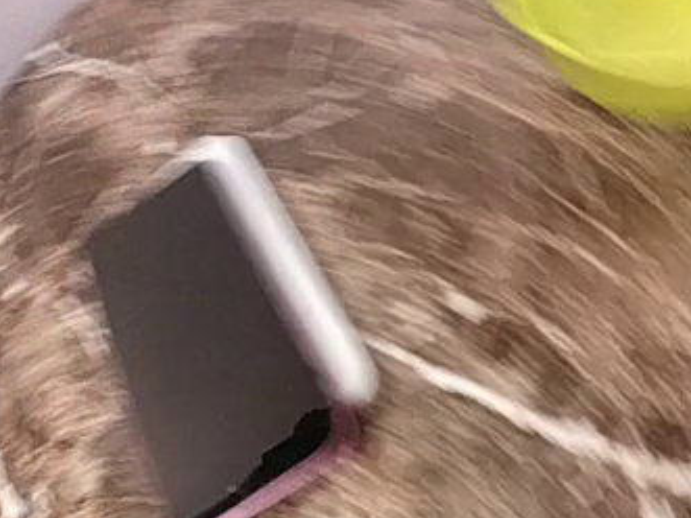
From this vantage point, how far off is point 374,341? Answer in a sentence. That's 24.0 centimeters.
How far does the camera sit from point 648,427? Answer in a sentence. It's 18.9 centimeters away.
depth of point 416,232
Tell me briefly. About 25.2 centimeters from the camera.
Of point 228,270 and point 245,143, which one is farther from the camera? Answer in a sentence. Point 245,143 is further.
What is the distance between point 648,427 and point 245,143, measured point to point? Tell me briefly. About 20.4 centimeters.
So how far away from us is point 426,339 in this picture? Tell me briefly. Looks like 23.2 centimeters.
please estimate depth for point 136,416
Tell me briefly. Close to 24.4 centimeters.
